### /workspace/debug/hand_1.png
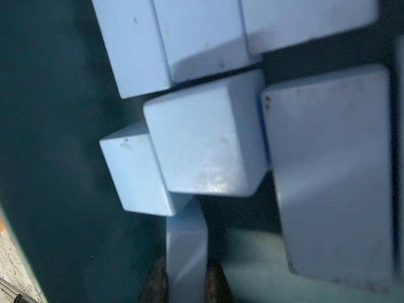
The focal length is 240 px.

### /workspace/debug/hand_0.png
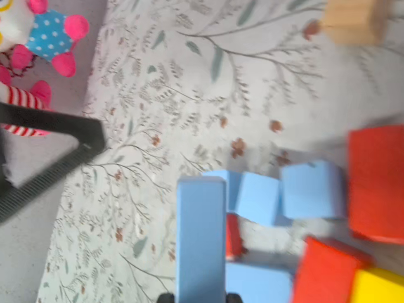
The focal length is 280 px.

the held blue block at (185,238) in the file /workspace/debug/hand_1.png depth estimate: 8.6 cm
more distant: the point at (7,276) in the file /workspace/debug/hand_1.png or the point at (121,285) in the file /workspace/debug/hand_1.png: The point at (7,276) in the file /workspace/debug/hand_1.png
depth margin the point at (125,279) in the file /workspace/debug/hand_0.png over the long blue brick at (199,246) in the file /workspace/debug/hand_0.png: 24.9 cm
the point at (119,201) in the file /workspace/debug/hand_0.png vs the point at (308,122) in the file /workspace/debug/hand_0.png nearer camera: The point at (308,122) in the file /workspace/debug/hand_0.png
